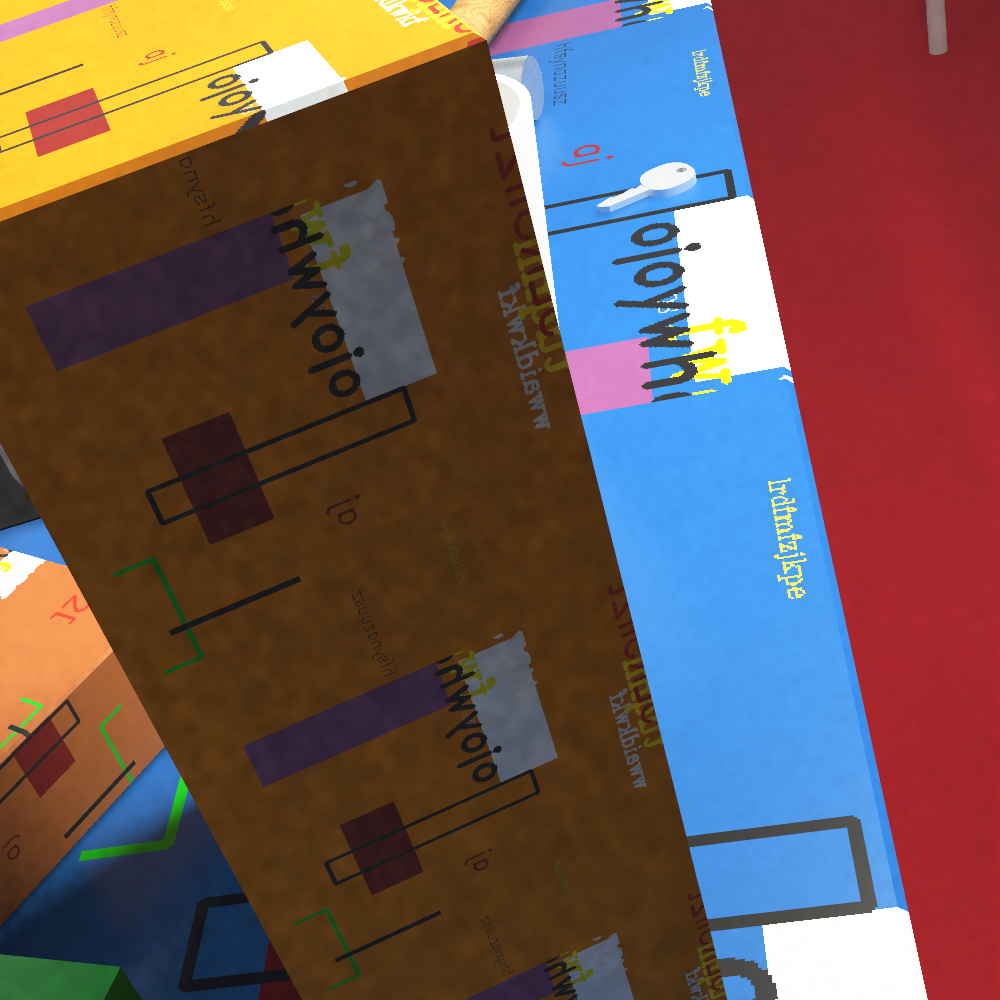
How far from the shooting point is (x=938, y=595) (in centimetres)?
143.9

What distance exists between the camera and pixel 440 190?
0.143 m

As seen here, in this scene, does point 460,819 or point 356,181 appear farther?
point 460,819

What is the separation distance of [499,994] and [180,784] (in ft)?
0.614

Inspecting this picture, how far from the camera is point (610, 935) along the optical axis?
0.209 metres

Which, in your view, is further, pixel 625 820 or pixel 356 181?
pixel 625 820

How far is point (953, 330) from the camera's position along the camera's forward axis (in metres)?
1.774

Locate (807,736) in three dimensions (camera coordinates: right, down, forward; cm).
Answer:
(7.0, 5.4, 34.0)

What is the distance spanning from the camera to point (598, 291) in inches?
20.39

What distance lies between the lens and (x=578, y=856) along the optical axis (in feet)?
0.650

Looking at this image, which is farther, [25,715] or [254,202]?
[25,715]

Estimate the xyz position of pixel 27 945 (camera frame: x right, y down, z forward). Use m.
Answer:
(-0.109, 0.103, 0.347)

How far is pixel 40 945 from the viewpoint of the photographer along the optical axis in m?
0.346

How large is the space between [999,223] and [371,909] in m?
1.909

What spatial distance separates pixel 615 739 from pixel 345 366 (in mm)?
66

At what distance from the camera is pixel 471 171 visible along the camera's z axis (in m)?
0.143

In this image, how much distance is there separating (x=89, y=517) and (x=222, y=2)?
5.8 cm
